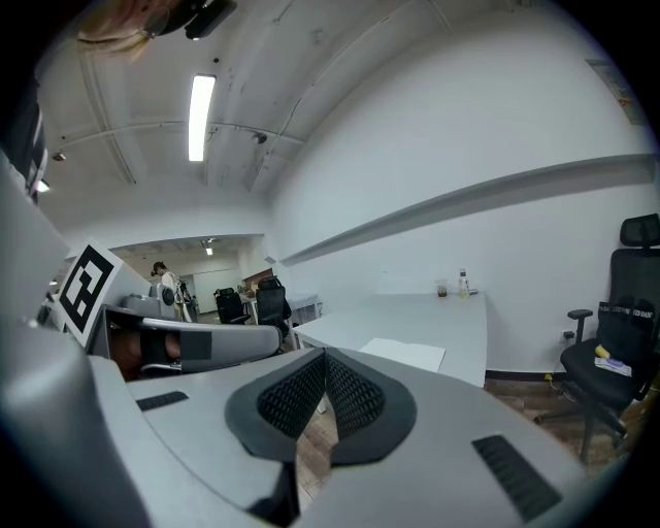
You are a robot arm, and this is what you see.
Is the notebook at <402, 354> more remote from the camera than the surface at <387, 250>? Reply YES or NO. NO.
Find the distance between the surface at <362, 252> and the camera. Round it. The z-distance from the camera to the surface at <362, 252> is 6 ft.
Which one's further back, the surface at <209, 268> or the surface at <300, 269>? For the surface at <209, 268> versus the surface at <300, 269>, the deeper object is the surface at <209, 268>.
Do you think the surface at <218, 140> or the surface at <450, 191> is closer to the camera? Looking at the surface at <218, 140> and the surface at <450, 191>, the camera sits closer to the surface at <450, 191>.
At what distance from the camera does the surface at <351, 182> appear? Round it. Measured from the camera, the surface at <351, 182> is 5 ft away.
